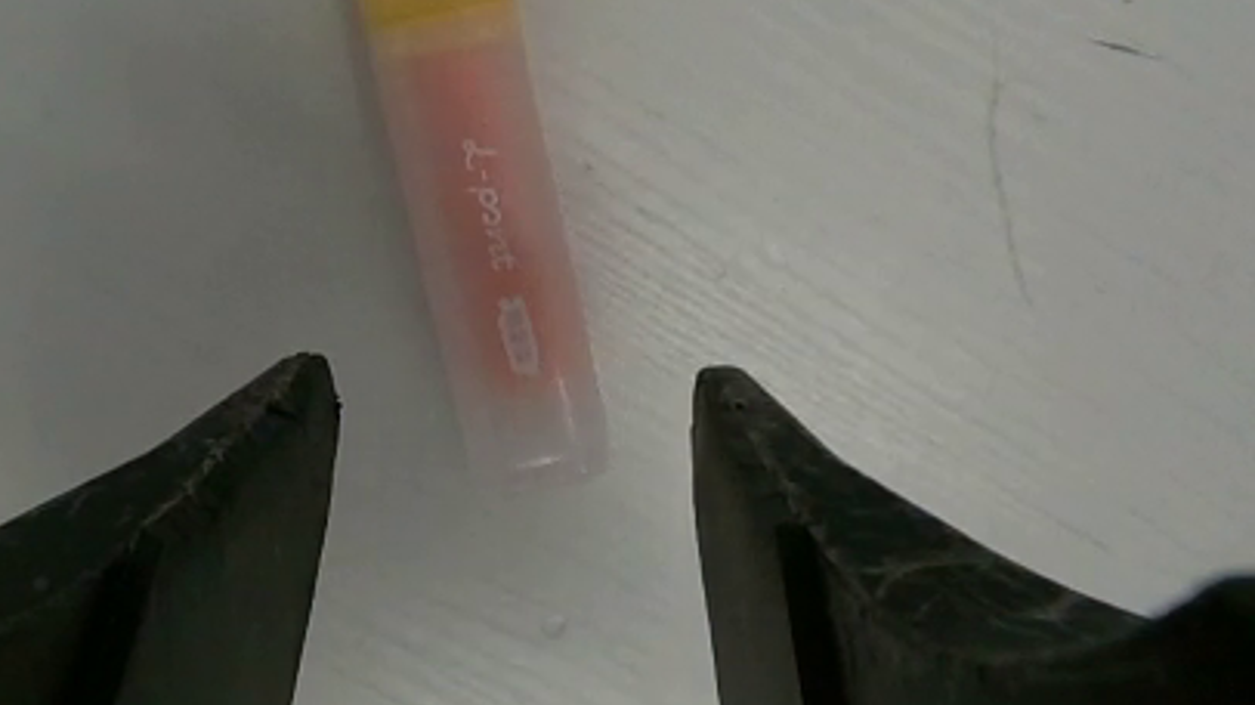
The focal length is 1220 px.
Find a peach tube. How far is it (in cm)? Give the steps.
Position in the image: (493, 276)
Opposite edges: (386, 133), (532, 101)
Span in pixels = sqrt((532 - 386)^2 + (133 - 101)^2) = 149 px
Actual span ≈ 2.3 cm
Depth = focal length * actual span / span in pixels = 1220 * 2.3 / 149 = 18.8 cm
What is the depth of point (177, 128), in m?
0.198
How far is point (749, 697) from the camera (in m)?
0.105
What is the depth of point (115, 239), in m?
0.198
